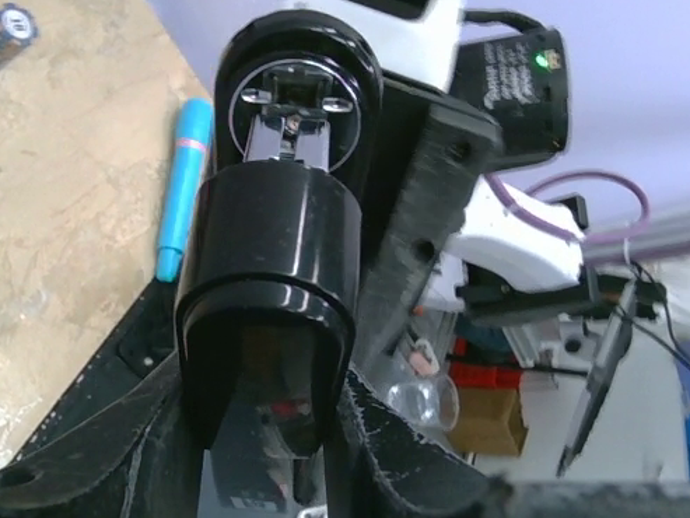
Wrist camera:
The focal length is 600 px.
the spot at (x=525, y=262)/the spot at (x=175, y=2) farther from lens = The spot at (x=175, y=2)
greater camera distance (the stapler at pixel (x=266, y=251), the spot at (x=592, y=342)) = The spot at (x=592, y=342)
the spot at (x=630, y=408) distance from lens = 110 inches
